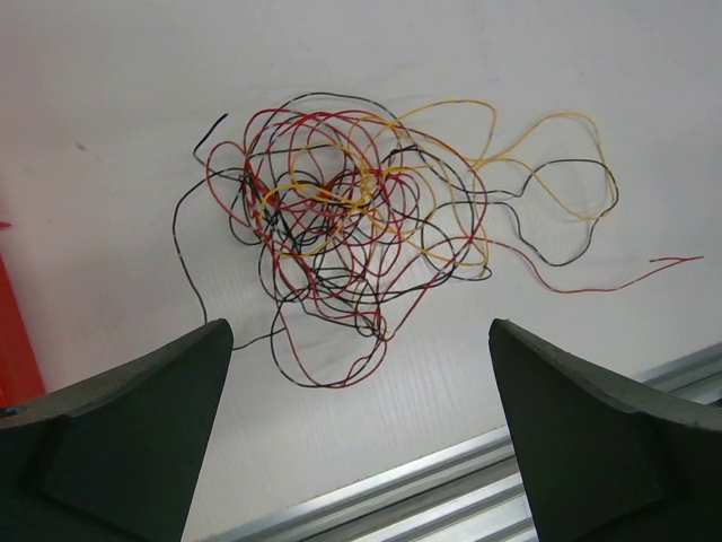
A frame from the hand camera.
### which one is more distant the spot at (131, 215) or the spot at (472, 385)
the spot at (472, 385)

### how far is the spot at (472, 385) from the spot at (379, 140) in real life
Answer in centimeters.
20.0 centimetres

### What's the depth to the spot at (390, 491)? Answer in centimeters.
33.3 centimetres

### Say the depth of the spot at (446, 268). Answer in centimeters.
33.5 centimetres

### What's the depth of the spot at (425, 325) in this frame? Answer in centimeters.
33.3 centimetres

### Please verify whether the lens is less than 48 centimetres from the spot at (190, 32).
yes

